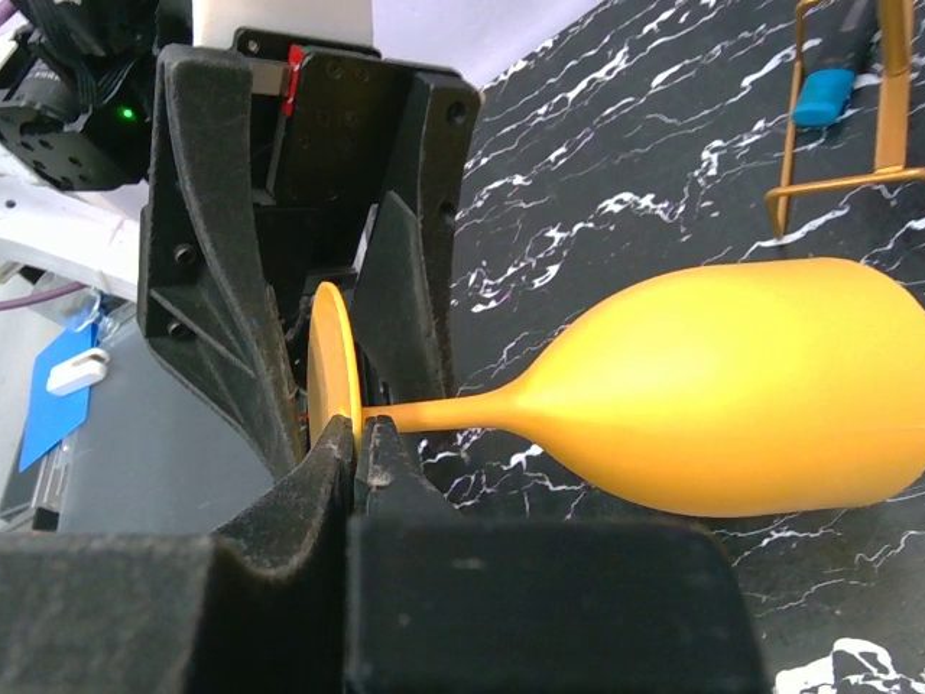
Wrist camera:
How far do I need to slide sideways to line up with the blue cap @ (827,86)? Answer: Around 28.7 centimetres to the right.
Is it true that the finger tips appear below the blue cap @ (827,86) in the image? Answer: Yes.
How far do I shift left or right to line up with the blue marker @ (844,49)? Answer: Probably 30.3 centimetres to the right.
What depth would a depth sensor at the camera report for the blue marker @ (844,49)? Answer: Depth: 39.9 centimetres.
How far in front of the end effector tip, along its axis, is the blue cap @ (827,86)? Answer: 29.6 centimetres from the fingertips.
